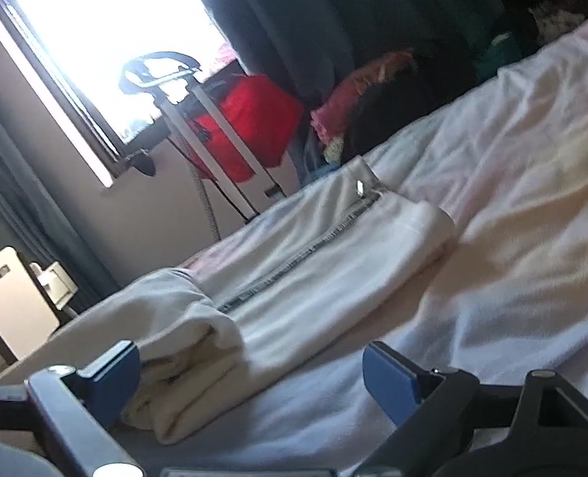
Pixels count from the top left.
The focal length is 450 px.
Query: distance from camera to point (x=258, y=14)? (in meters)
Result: 1.419 m
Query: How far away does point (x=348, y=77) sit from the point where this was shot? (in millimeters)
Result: 1425 mm
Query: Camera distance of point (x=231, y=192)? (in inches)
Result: 46.4 in
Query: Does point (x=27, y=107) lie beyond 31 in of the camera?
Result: yes
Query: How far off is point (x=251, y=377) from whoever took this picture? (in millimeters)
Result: 314 mm
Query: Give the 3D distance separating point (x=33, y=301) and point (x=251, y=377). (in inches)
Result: 55.8 in
